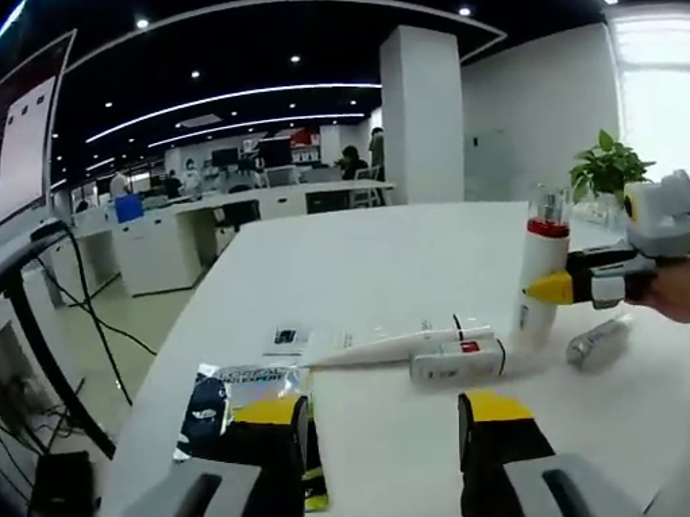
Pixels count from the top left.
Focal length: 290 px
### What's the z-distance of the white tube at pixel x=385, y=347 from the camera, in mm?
It's about 251 millimetres away.

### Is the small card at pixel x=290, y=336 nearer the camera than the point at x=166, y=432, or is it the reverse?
Pretty sure it's the point at x=166, y=432.

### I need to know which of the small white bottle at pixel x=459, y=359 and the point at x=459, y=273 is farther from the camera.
Probably the point at x=459, y=273.

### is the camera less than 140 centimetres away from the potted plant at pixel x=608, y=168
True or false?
True.

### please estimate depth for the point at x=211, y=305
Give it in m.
Estimated at 0.396 metres.

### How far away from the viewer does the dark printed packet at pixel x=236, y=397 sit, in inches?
Somewhere near 8.5 inches.

